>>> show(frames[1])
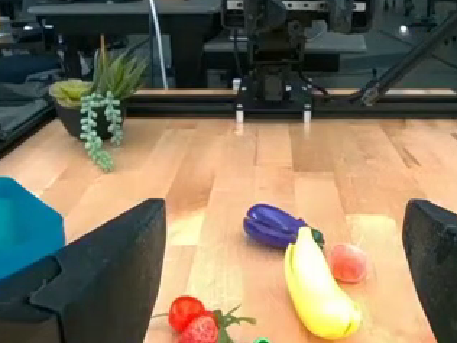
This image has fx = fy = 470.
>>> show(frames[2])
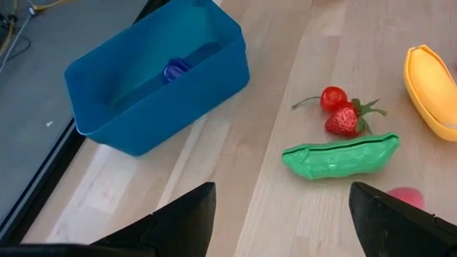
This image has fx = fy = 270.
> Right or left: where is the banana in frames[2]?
Right.
